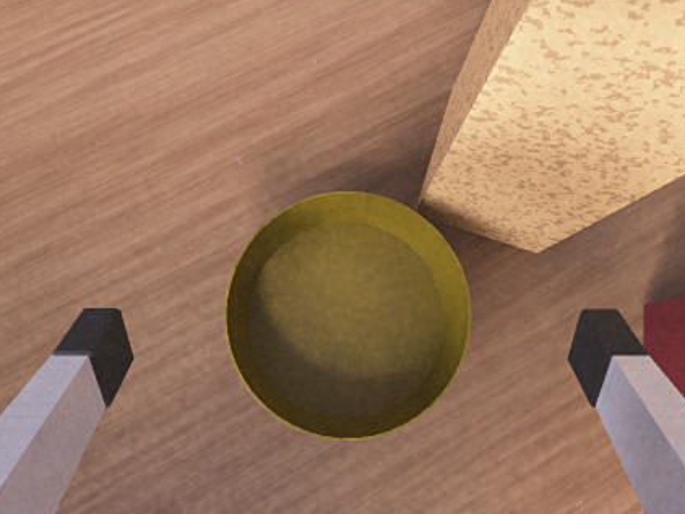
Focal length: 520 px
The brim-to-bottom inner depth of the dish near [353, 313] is 30 mm.
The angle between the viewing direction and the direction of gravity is 11 degrees.
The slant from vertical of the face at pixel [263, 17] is 90 degrees.
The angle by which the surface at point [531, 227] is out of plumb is 0 degrees.
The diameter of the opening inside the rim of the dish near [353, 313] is 88 mm.
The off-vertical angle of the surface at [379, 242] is 90 degrees.
